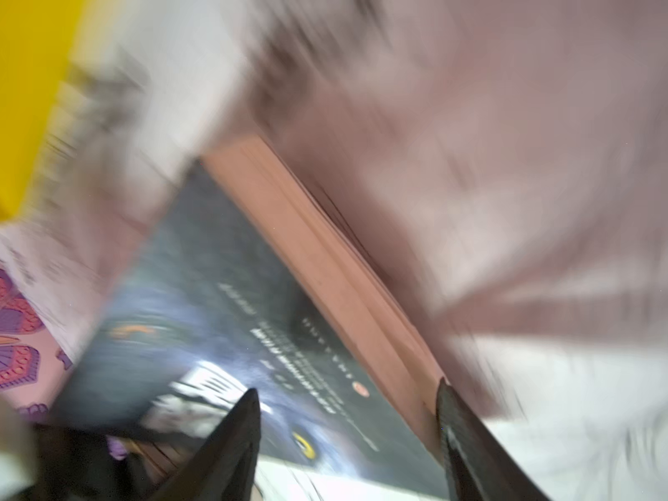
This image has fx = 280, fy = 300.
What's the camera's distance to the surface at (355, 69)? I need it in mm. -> Its depth is about 89 millimeters.
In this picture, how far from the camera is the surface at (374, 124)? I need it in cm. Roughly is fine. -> 9 centimeters, roughly.
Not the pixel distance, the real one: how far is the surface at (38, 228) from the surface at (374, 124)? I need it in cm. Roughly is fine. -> They're about 42 centimeters apart.
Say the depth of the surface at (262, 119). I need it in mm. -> I'd estimate 115 millimeters.
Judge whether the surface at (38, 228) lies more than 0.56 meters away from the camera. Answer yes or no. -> no
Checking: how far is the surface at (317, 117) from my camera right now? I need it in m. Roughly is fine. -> Around 0.10 meters.
